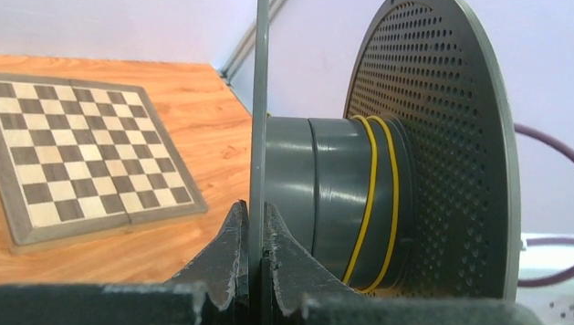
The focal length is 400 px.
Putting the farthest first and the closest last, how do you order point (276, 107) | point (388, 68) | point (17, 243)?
point (276, 107), point (17, 243), point (388, 68)

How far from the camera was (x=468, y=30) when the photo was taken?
124mm

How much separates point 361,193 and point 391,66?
0.211 ft

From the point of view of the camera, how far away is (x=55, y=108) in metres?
0.57

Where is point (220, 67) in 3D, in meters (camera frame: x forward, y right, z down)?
(1.053, -0.181, -0.256)

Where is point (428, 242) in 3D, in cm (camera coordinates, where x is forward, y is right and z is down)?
(14.3, 5.0, 2.8)

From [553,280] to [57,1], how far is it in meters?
0.76

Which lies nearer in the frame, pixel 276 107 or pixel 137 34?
pixel 137 34

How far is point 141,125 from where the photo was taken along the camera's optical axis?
0.67 m

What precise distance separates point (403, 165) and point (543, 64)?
70.5cm

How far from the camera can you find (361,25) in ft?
2.87

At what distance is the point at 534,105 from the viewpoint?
0.73 m

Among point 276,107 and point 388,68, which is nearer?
point 388,68

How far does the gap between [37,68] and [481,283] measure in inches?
28.84

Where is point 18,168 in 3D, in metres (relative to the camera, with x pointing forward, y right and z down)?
(0.474, -0.341, 0.007)

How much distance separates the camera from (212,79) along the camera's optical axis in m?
0.97

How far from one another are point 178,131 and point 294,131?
0.65m

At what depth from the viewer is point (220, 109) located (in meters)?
0.91

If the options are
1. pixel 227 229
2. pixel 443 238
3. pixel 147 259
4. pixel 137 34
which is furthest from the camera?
pixel 137 34

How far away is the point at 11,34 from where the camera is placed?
0.59m

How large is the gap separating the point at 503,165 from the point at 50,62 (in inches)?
29.58

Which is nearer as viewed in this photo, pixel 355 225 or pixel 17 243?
pixel 355 225

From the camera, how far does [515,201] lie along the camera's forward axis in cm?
10.4
